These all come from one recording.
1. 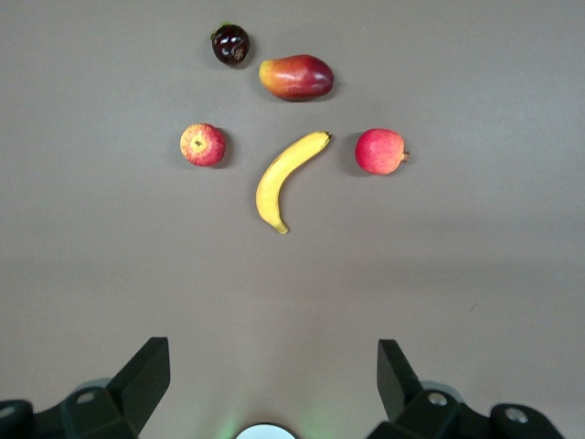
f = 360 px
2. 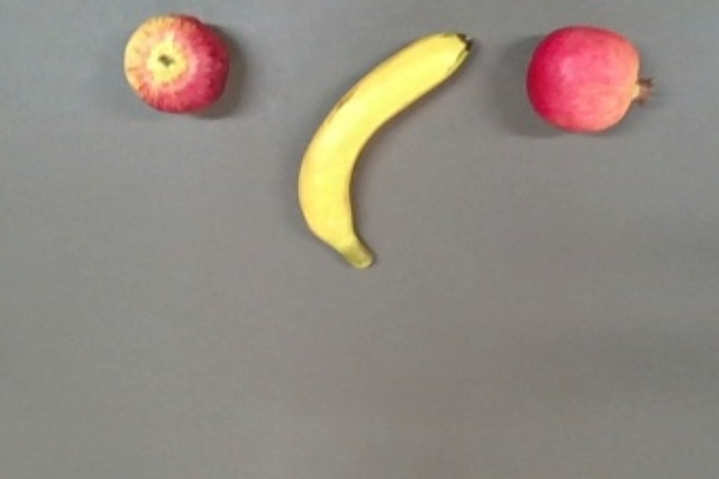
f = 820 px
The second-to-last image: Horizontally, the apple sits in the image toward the left.
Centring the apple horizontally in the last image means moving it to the right.
